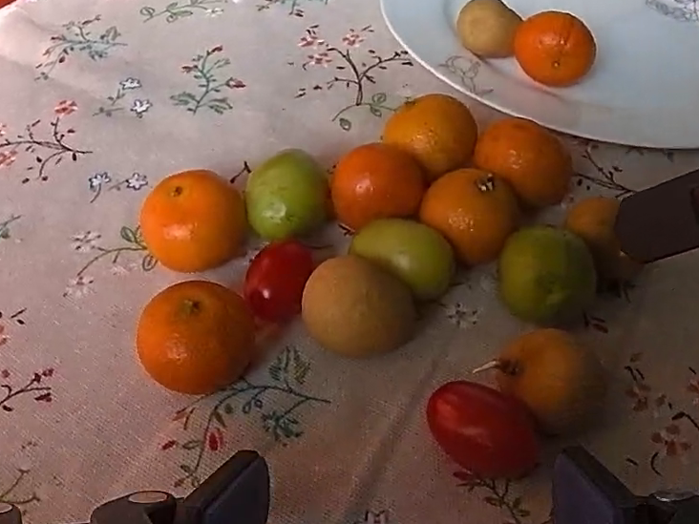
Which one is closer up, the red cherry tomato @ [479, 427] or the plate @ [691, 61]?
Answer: red cherry tomato
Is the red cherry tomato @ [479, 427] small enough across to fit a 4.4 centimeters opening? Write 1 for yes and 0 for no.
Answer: 1
